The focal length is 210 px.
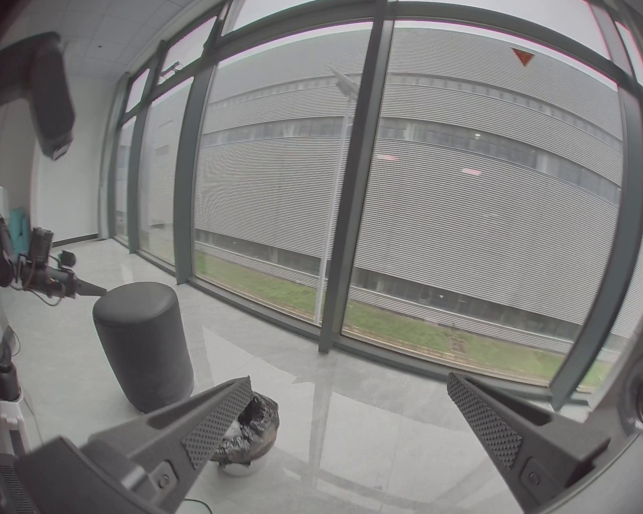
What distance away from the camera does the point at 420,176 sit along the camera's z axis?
0.885 metres

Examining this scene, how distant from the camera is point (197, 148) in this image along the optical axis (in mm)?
1534

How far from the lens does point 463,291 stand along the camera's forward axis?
2.859 ft

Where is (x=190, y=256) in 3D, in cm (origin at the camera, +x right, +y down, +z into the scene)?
(-119.3, -2.1, 174.6)

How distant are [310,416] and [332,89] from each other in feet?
5.273

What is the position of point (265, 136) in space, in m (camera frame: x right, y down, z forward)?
(-0.365, -0.766, 1.231)

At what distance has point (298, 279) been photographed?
1.289 meters

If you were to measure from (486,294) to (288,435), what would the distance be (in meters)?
1.078

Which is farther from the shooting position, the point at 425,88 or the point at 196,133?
the point at 196,133

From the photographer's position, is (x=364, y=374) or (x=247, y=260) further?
(x=247, y=260)

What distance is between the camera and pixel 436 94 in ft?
2.516

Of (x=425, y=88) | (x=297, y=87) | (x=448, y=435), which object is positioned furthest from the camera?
(x=297, y=87)

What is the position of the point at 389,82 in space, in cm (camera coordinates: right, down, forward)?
(31.9, -90.1, 85.3)

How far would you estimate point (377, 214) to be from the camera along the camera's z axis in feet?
3.316

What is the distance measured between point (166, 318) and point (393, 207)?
3.386ft

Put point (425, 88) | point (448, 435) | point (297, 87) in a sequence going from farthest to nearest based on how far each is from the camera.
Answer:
point (297, 87)
point (425, 88)
point (448, 435)

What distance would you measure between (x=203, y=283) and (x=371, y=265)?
4.788 ft

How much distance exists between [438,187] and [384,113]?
45.8 cm

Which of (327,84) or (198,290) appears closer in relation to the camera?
(327,84)

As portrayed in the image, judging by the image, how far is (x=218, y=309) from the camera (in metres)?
1.443

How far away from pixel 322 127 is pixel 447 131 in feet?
2.106

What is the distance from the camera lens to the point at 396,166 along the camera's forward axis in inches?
36.44

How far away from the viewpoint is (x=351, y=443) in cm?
59.5
